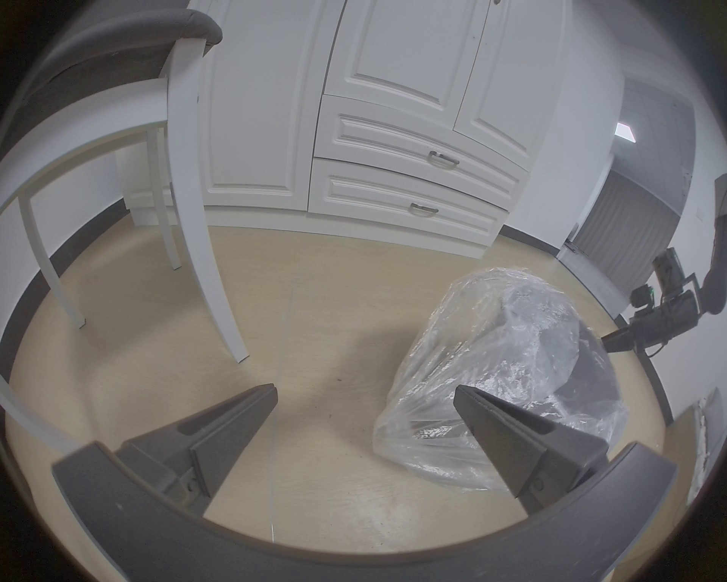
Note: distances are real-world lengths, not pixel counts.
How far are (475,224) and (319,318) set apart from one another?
28.07 inches

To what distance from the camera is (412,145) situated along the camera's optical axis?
0.500 metres

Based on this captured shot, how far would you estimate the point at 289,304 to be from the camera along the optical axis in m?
0.428

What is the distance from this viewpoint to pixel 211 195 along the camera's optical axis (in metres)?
0.519

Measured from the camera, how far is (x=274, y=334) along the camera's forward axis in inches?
14.34

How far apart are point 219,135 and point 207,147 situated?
0.182 feet

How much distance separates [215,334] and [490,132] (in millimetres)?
957

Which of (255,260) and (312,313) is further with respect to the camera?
(255,260)

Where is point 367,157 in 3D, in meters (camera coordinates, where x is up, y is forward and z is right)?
(0.402, 0.520, 0.015)

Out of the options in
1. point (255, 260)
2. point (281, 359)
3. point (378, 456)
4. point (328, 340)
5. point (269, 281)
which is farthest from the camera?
point (255, 260)

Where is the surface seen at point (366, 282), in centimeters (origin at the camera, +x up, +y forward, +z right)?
(2.6, 54.8, 1.0)

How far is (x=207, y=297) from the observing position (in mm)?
197

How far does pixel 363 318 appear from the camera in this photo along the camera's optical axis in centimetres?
44.7

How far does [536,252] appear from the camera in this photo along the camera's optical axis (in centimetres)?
139.5

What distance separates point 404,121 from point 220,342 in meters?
0.720

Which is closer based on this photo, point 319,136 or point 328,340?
point 328,340

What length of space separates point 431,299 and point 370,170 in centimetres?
43.4

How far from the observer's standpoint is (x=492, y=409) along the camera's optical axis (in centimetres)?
6.1

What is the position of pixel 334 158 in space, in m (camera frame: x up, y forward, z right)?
(0.397, 0.513, -0.084)

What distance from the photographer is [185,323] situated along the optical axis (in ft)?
1.053

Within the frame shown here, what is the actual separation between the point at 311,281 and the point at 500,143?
0.787 m

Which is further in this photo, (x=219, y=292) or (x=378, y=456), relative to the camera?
(x=378, y=456)

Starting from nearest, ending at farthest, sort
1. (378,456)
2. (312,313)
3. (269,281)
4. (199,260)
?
(199,260) < (378,456) < (312,313) < (269,281)
